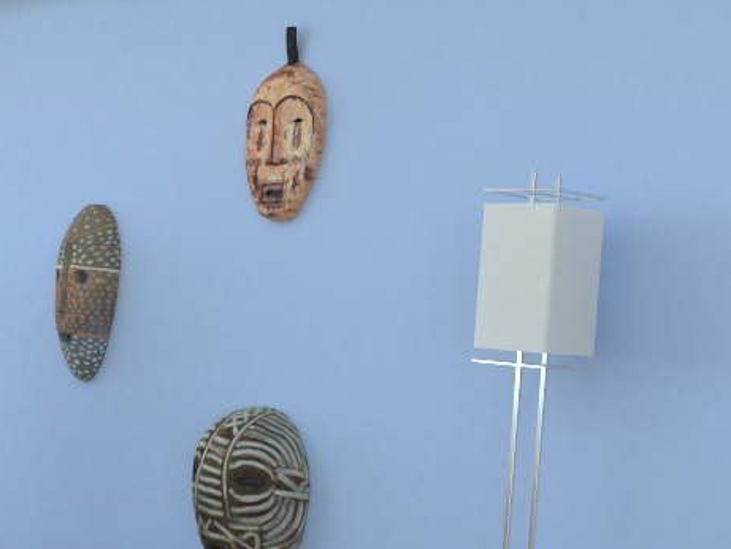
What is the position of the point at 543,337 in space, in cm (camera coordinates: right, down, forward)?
(35, 13, 286)

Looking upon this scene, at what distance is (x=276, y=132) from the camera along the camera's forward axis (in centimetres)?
367

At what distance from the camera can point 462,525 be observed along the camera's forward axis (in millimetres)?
3264

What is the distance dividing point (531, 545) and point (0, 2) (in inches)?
107

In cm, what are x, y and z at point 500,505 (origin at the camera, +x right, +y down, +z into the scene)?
(30, 52, 320)

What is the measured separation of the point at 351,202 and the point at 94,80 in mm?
1159

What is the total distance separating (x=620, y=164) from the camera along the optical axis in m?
3.07

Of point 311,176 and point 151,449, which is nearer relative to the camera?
point 311,176

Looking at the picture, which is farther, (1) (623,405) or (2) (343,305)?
(2) (343,305)

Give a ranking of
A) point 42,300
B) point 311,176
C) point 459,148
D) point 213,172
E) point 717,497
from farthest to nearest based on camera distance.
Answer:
point 42,300, point 213,172, point 311,176, point 459,148, point 717,497

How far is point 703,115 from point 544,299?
500 millimetres

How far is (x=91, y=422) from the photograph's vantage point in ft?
13.7

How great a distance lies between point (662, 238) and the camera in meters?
2.99

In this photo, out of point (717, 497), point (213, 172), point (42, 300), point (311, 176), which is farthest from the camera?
point (42, 300)

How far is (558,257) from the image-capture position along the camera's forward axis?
2877 mm

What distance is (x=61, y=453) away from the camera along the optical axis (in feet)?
14.0

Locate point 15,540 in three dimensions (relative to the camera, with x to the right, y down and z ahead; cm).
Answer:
(-112, 85, 439)

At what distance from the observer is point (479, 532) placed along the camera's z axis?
3233mm

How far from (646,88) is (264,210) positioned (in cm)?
110

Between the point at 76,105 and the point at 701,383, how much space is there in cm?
225

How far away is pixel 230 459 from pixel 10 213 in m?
1.46

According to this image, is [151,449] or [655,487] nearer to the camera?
[655,487]

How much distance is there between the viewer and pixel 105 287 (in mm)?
4117
